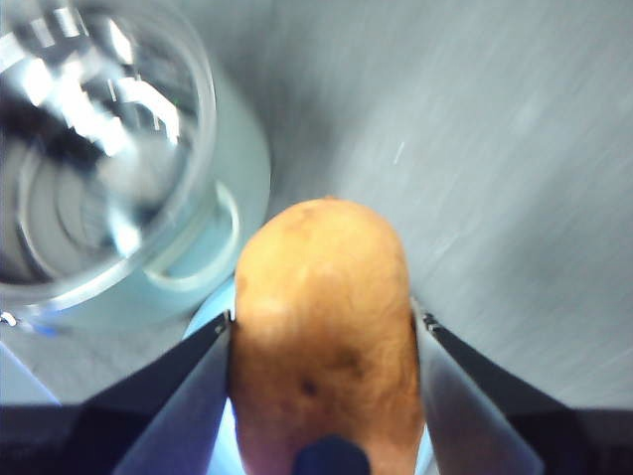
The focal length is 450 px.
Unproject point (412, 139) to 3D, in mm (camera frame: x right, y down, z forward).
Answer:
(85, -86, 392)

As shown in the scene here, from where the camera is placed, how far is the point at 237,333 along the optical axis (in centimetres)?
11.1

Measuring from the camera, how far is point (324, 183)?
397 millimetres

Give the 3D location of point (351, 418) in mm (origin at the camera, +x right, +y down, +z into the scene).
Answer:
(8, 41, 101)

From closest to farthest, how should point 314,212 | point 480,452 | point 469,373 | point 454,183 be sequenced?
1. point 480,452
2. point 469,373
3. point 314,212
4. point 454,183

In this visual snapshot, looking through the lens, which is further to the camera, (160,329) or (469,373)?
(160,329)

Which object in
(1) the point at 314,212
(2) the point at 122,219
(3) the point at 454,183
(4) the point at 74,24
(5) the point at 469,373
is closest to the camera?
(5) the point at 469,373

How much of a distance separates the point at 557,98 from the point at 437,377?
0.361m

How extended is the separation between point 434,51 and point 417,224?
16.6 centimetres

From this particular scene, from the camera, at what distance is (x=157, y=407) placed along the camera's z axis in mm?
68

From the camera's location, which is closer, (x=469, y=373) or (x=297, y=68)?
(x=469, y=373)

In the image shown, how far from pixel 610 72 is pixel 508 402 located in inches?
16.00

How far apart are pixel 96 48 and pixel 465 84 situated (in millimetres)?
301

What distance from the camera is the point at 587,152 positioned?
35.9 centimetres

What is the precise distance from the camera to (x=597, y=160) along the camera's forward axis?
35.7 cm

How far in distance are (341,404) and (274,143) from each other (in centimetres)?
34.2

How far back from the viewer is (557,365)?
0.327 meters

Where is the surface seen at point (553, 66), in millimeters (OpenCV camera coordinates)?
(204, -148, 384)

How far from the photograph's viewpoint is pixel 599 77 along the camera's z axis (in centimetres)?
37.3

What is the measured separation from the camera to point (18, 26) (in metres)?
0.306

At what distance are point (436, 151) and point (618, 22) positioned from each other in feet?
0.643

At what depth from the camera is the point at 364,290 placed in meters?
0.104

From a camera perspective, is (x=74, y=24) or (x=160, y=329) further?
(x=160, y=329)
